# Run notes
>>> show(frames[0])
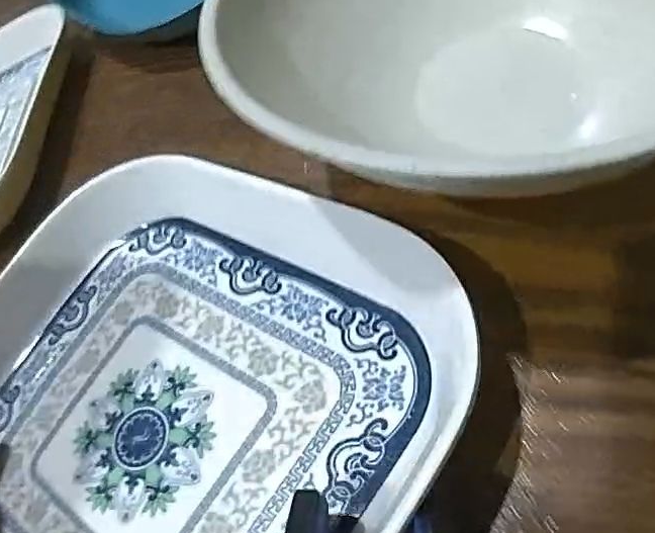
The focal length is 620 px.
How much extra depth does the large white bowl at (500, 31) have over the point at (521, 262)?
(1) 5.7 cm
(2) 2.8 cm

2

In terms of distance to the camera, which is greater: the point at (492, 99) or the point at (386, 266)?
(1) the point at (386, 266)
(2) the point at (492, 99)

2

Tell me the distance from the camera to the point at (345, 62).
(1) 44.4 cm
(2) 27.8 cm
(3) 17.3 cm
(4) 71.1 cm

3

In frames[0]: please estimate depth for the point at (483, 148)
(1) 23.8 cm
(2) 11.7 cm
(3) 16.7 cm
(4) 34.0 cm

3

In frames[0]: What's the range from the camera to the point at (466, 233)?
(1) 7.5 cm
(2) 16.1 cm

2

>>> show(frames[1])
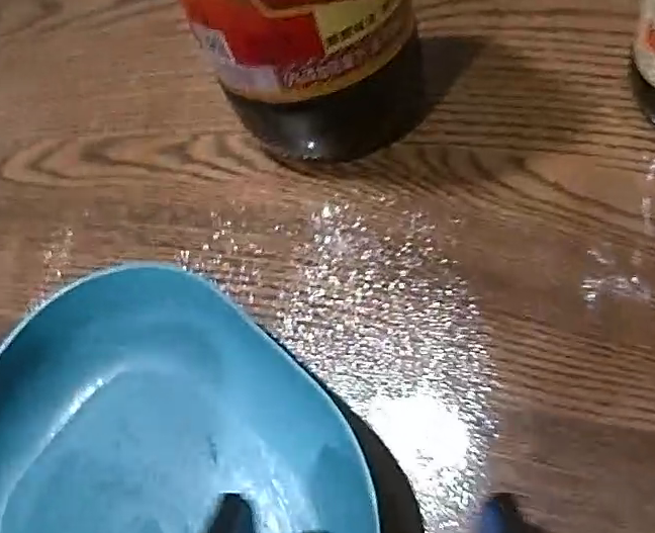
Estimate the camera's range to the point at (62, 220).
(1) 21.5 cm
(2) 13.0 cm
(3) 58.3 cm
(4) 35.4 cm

1

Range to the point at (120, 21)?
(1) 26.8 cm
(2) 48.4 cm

1

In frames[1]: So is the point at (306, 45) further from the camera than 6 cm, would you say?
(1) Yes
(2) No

1

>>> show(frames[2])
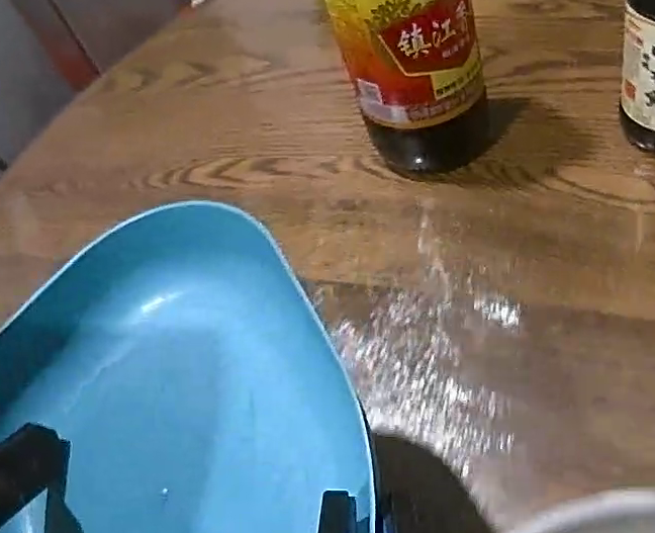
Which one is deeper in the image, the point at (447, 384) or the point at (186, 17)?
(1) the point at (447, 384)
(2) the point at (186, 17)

2

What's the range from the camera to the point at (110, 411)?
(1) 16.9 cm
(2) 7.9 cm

1

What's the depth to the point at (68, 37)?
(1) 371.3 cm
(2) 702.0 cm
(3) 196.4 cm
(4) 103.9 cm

4

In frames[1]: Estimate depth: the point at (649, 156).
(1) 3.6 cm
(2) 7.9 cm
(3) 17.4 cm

3

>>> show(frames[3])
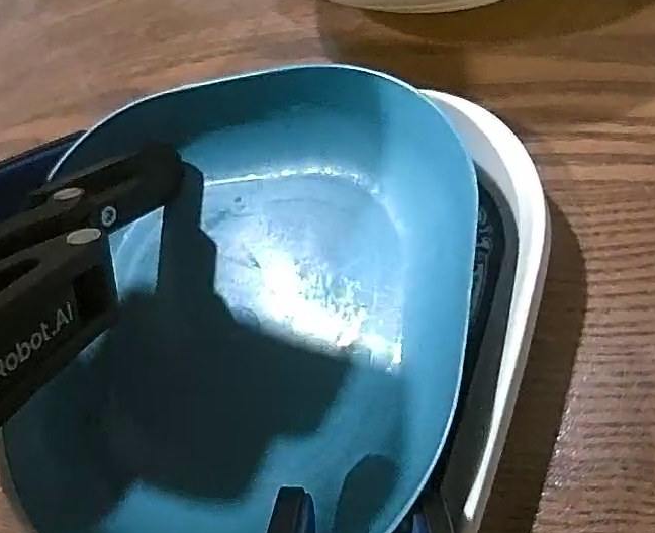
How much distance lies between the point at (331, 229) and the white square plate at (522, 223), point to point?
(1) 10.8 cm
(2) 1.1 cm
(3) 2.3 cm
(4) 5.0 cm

4

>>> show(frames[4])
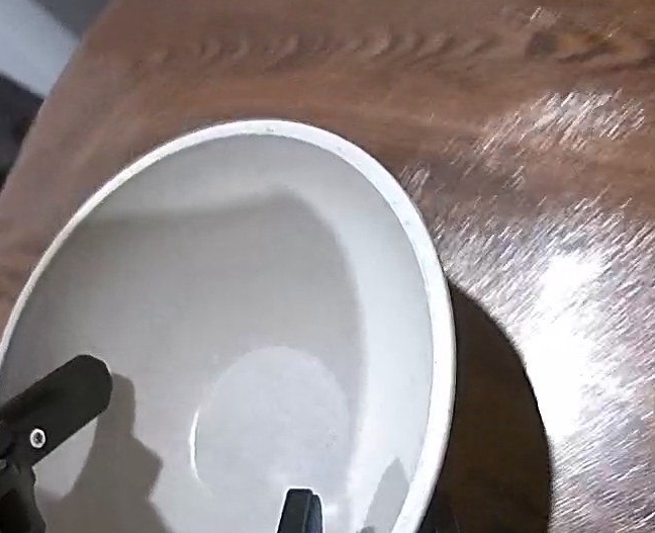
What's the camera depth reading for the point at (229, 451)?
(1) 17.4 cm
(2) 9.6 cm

1

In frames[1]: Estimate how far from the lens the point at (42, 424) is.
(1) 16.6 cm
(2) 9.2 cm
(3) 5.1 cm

1

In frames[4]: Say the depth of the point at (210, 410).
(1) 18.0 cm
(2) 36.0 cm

1

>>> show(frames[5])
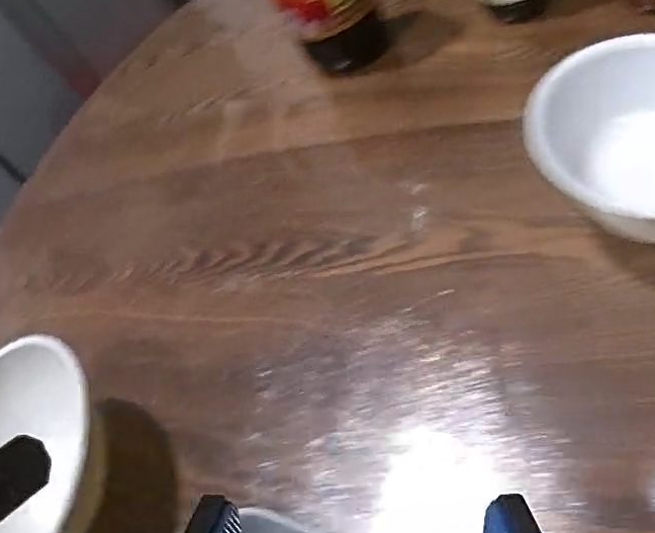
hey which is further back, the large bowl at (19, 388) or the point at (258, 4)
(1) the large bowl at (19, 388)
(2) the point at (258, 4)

2

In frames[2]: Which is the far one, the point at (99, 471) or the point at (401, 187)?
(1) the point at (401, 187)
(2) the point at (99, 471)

1

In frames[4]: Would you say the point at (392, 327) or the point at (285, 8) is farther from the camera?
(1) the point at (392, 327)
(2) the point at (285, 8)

2

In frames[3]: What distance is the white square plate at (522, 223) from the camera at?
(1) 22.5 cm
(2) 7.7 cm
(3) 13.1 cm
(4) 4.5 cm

3

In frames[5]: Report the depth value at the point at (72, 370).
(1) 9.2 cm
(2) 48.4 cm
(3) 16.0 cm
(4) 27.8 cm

4

